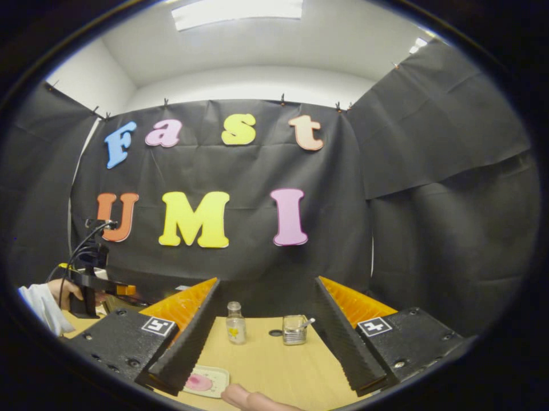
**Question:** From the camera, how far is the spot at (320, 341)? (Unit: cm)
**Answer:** 43.7 cm or so.

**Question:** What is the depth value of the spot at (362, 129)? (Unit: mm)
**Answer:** The camera is 965 mm from the spot at (362, 129).

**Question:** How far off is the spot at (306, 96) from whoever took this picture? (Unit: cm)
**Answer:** The camera is 116.0 cm from the spot at (306, 96).

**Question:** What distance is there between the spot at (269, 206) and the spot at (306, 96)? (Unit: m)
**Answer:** Estimated: 1.018 m.

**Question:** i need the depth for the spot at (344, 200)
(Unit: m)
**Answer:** It's roughly 0.951 m from the lens.

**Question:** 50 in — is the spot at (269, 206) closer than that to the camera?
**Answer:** yes

